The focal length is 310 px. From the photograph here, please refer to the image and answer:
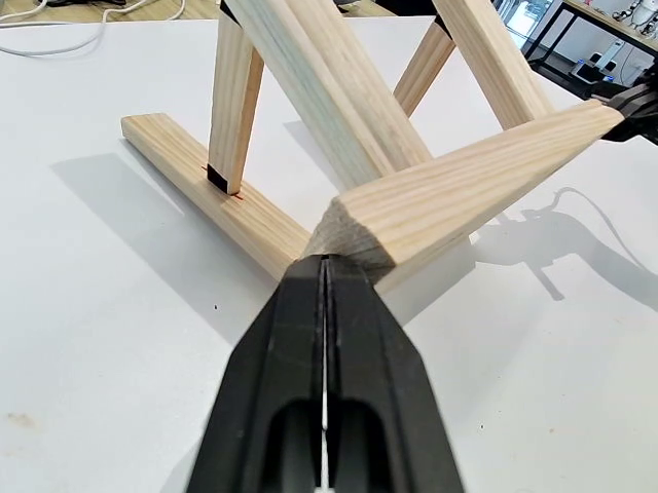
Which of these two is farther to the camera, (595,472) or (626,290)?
(626,290)

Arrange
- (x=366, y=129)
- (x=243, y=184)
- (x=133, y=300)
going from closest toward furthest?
(x=366, y=129) < (x=133, y=300) < (x=243, y=184)

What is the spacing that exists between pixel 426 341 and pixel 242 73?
209 millimetres

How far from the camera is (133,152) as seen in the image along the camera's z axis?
260 mm

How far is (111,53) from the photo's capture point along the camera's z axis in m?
0.334

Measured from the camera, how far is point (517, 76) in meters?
0.199

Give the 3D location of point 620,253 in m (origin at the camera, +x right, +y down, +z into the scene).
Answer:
(0.365, -0.001, 0.386)

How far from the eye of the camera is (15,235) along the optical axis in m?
0.191

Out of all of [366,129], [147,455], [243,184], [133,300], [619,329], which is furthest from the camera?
[619,329]

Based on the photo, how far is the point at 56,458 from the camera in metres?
0.139

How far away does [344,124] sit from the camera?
4.45 inches

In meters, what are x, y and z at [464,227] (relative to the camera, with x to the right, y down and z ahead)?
(0.045, -0.009, 0.101)

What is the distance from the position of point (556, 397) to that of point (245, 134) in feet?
0.943

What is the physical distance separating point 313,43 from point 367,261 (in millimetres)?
88

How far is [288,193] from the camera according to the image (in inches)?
11.28

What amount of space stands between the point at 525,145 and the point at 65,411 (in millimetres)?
248

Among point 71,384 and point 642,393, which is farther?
point 642,393

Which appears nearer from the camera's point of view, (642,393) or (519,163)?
(519,163)

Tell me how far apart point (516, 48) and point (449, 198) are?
18.6cm

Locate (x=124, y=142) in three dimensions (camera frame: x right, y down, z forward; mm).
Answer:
(-171, -94, 264)

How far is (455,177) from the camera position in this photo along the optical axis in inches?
4.27

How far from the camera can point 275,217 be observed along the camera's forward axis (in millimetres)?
224

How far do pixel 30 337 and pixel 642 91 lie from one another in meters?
0.425
